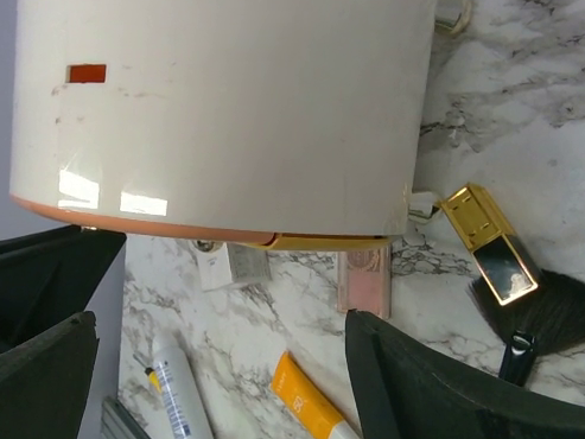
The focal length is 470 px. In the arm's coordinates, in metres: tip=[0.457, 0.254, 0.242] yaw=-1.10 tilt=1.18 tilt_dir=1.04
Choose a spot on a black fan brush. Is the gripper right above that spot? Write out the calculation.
Black fan brush: pixel (565, 313)
Spot straight below the gripper: (501, 294)
Offset right in the image ≈ 0.025 m
Offset up in the image ≈ -0.010 m
Image right, in the arm's axes = (cos(yaw), sin(yaw)) = (cos(-1.10), sin(-1.10)) = (0.454, -0.891)
Image up, in the arm's axes = (-sin(yaw), cos(yaw)) = (0.891, 0.454)
Move = offset right × image right + offset up × image up = 0.025 × (0.454, -0.891) + (-0.010) × (0.891, 0.454) = (0.002, -0.027) m
Target = tip + move = (0.457, 0.254) + (0.002, -0.027) = (0.459, 0.227) m
Length of the move = √(0.002² + (-0.027)²) = 0.027 m
Lined up (within 0.02 m)? 0.027 ≥ 0.02, so no
